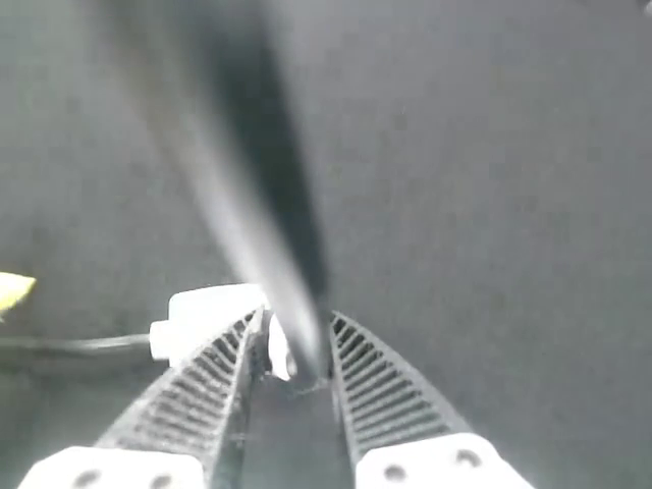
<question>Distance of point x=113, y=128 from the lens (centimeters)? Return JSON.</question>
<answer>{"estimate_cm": 21.5}</answer>
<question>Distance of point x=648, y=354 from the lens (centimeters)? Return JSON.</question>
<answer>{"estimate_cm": 18.9}</answer>
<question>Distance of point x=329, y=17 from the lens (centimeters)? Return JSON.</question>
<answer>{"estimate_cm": 25.3}</answer>
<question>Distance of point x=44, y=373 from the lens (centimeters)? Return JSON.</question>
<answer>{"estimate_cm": 17.1}</answer>
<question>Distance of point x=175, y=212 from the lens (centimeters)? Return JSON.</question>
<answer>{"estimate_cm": 20.0}</answer>
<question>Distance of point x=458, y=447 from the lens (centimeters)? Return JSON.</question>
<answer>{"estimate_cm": 7.7}</answer>
